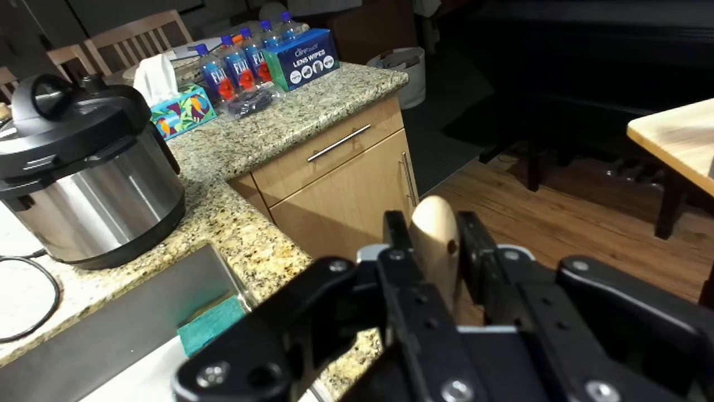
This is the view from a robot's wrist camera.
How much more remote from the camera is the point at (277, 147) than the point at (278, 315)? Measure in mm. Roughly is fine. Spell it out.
Eight hundred thirty-seven millimetres
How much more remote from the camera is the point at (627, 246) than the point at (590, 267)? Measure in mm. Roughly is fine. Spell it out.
One thousand three hundred fifty-seven millimetres
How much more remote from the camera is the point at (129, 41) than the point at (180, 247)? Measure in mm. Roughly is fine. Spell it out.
One thousand two hundred forty-one millimetres
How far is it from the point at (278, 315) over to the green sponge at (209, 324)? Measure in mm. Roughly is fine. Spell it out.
Six hundred eighty-nine millimetres
